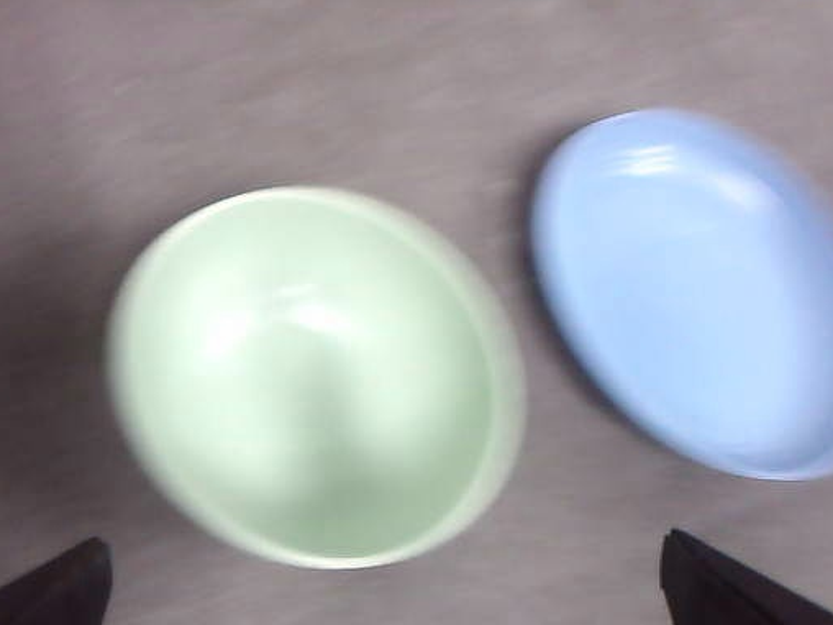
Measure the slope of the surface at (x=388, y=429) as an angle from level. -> 31 deg
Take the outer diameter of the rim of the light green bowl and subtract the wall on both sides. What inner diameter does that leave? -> 13.1cm
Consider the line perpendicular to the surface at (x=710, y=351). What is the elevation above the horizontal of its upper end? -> 89 deg
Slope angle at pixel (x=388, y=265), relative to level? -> 62 deg
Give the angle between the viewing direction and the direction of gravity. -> 33 deg
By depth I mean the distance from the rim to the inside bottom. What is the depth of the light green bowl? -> 5.1cm
